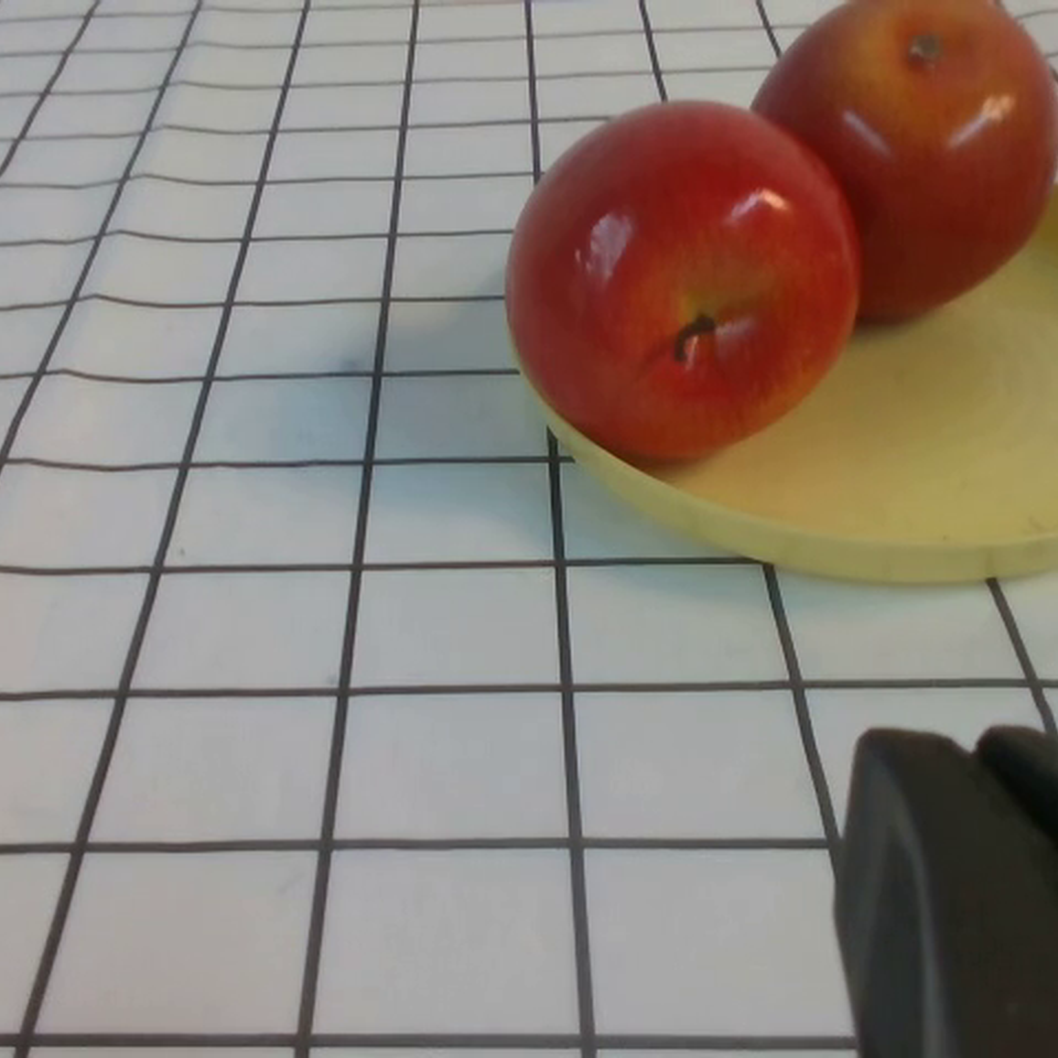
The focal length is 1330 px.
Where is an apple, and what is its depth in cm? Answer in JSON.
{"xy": [682, 276], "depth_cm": 28.9}
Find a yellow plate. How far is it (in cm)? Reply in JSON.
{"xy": [975, 439], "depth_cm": 33.7}
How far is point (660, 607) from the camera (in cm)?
30.2
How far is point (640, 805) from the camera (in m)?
0.263
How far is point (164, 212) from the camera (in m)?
0.456
